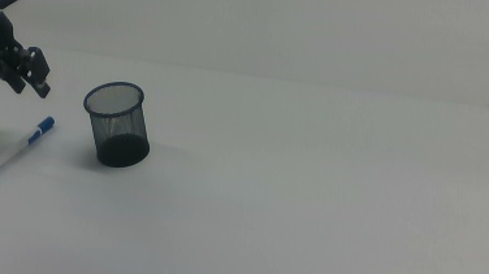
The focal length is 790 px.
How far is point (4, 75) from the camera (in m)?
1.223
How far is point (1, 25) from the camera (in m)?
1.118
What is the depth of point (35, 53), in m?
1.138
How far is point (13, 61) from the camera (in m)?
1.158
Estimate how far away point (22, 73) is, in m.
1.173
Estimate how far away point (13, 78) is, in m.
1.239
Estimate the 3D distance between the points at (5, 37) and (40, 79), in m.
0.086
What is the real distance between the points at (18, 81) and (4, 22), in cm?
14.8
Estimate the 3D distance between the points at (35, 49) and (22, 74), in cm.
5.4
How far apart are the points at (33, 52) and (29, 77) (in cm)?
5.6
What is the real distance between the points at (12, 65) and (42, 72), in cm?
4.5
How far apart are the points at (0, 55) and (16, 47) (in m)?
0.029
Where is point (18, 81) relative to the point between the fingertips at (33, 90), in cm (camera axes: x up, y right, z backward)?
1.5, -2.4, -0.8
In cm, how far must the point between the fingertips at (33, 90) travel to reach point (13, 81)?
3.4
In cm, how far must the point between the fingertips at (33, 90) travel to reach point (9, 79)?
4.0
